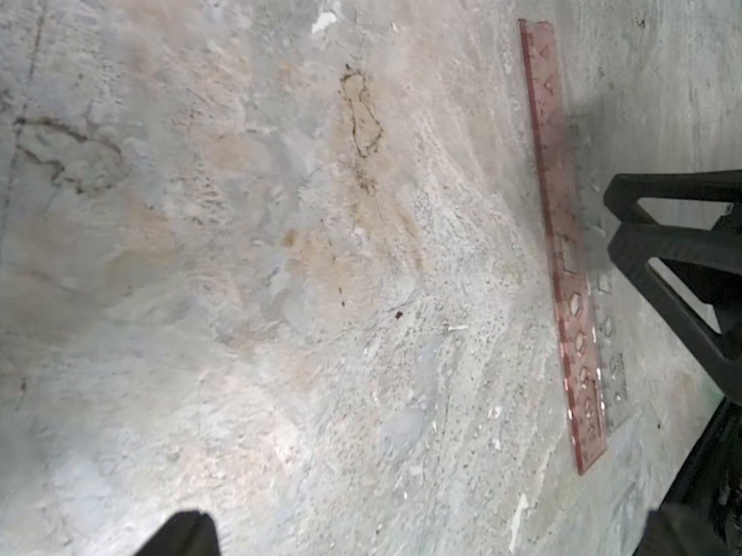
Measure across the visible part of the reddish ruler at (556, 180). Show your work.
True size ~ 21.0 cm
Edge pixels: (537, 22), (592, 462)
Size in the image = sqrt((592 - 537)**2 + (462 - 22)**2) = 443 px
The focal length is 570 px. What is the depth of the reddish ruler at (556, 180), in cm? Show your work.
Depth = focal length * true size / size in the image = 570 * 21.0 / 443 = 27.0 cm
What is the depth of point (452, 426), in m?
0.22
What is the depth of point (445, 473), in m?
0.21
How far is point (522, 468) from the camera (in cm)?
25.0
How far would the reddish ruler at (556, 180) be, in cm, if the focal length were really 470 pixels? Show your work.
Depth = focal length * true size / size in the image = 470 * 21.0 / 443 = 22.3 cm
